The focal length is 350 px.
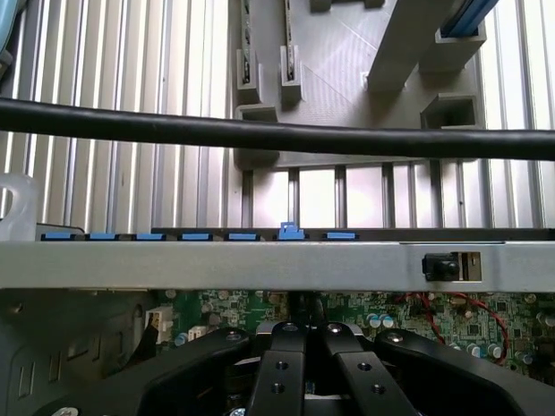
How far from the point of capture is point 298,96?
0.29m

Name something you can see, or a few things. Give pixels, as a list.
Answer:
- black cable (278,137)

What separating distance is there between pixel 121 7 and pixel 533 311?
437 mm

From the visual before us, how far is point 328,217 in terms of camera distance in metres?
0.29

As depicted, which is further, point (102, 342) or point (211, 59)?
point (211, 59)

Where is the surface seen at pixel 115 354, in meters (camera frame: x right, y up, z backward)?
(-0.107, -0.097, -0.229)

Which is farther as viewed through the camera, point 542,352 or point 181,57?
point 181,57

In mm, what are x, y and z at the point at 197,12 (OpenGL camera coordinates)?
(-75, 182, -327)

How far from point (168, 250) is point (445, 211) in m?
0.24

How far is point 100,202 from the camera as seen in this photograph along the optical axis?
30.7cm

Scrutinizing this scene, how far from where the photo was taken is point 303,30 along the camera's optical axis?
31.1 cm

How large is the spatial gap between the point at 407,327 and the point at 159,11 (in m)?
0.35

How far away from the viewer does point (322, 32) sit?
310 millimetres

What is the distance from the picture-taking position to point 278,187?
0.988 feet

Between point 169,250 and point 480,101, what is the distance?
29.8 cm

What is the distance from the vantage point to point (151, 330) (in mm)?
229

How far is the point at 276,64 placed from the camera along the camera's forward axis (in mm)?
307

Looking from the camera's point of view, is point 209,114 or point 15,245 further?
point 209,114
